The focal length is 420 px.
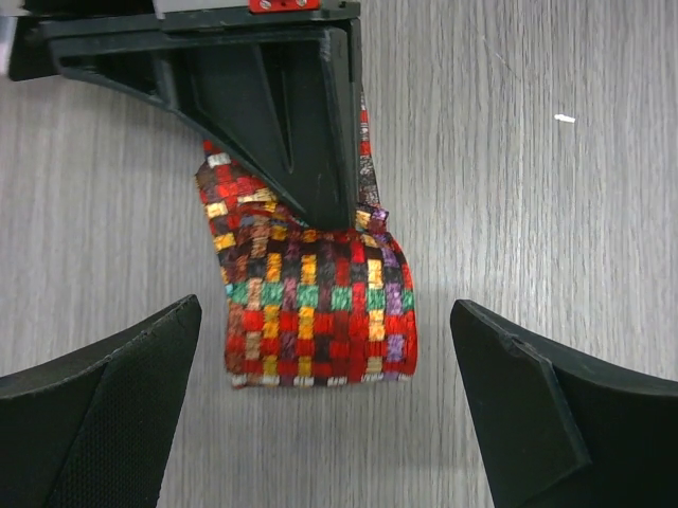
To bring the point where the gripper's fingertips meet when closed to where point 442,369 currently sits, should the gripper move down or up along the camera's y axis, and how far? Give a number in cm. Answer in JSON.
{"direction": "down", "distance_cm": 3.0}

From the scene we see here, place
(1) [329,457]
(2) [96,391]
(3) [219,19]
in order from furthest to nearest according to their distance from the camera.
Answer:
(1) [329,457], (3) [219,19], (2) [96,391]

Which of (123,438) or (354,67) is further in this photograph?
(354,67)

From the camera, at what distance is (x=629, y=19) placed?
0.596 feet

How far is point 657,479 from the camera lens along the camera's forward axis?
6.2 centimetres

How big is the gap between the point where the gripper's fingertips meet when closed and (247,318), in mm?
34

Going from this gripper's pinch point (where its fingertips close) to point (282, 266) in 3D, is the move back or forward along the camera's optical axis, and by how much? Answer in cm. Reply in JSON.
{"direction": "back", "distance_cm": 1.9}

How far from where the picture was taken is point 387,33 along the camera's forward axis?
0.621ft

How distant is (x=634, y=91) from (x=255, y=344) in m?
0.19

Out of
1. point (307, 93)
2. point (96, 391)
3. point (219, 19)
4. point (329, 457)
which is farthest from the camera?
point (329, 457)

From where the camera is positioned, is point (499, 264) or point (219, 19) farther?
point (499, 264)

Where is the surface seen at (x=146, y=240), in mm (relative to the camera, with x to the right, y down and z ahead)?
(-89, -7, 191)

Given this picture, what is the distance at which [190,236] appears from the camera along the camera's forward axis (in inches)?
7.47

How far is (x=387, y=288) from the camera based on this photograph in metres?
0.13

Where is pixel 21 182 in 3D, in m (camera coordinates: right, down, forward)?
(-0.153, -0.036, 0.198)

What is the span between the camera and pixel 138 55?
0.15 m

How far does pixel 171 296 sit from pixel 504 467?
149 mm

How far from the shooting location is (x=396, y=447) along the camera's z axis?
177 mm

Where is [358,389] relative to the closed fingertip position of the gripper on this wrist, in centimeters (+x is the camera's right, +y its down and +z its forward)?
(1.1, 4.0, 3.0)

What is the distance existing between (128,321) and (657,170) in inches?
9.55

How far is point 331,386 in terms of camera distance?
0.592 ft

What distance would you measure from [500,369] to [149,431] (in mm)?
93

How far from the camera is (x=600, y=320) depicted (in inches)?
6.85

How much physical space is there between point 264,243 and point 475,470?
5.12 inches

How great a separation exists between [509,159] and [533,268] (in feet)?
0.16

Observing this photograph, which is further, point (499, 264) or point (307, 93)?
point (499, 264)

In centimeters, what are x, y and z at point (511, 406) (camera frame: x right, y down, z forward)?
(4.3, 3.8, 10.3)
